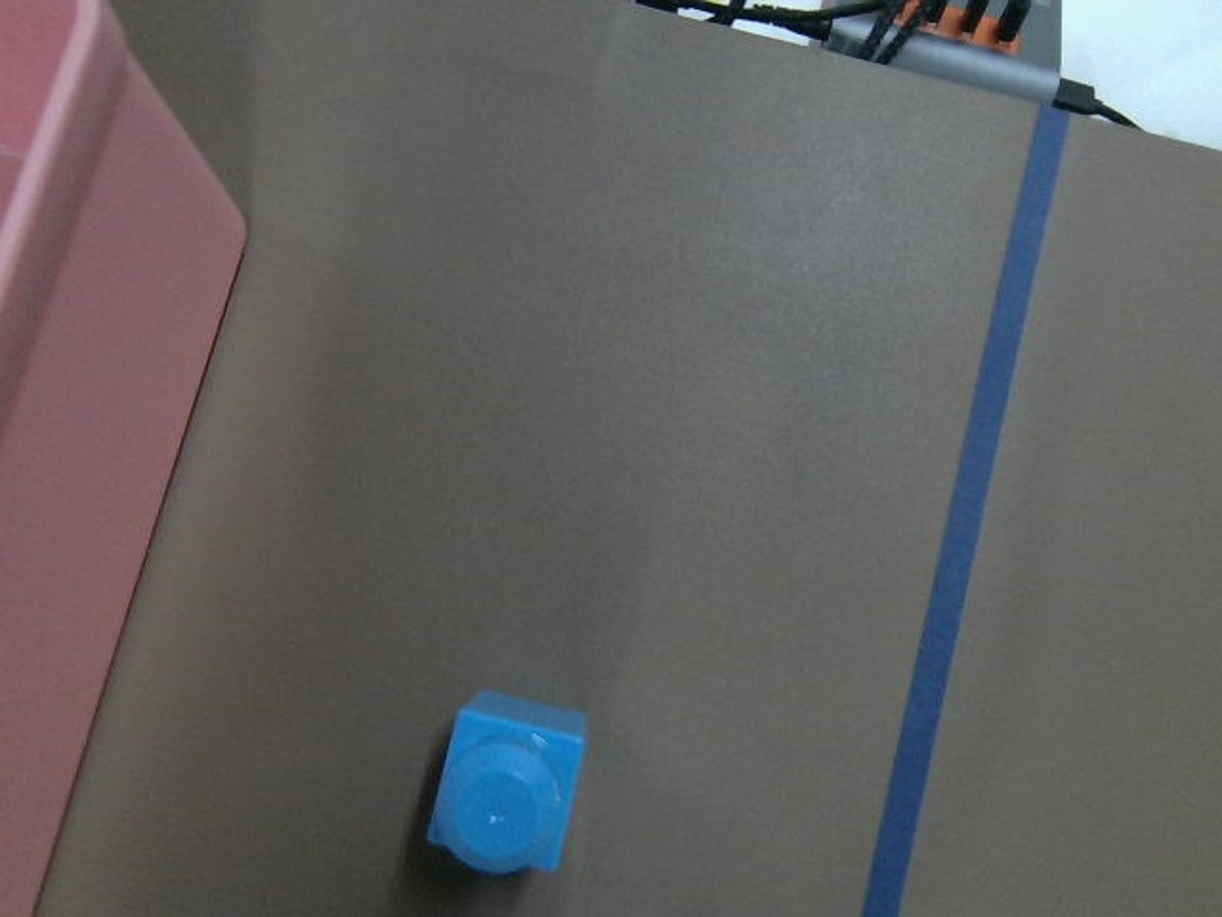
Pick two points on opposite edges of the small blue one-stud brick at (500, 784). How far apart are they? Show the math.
Real size: about 3.0 cm
Edge pixels: (444, 771), (572, 801)
Size in pixels = sqrt((572 - 444)^2 + (801 - 771)^2) = 131 px
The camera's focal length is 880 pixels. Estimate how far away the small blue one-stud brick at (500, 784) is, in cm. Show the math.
Depth = focal length * real size / size in pixels = 880 * 3.0 / 131 = 20.2 cm
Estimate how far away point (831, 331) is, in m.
0.265
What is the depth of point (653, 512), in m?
0.256
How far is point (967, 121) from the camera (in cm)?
27.4
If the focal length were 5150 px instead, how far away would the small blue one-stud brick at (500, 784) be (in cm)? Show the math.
Depth = focal length * real size / size in pixels = 5150 * 3.0 / 131 = 117.9 cm
